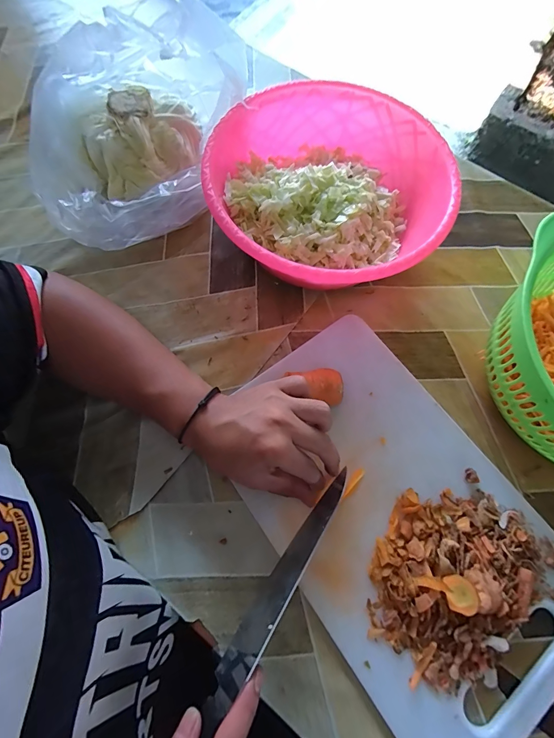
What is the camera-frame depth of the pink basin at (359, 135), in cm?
36.5
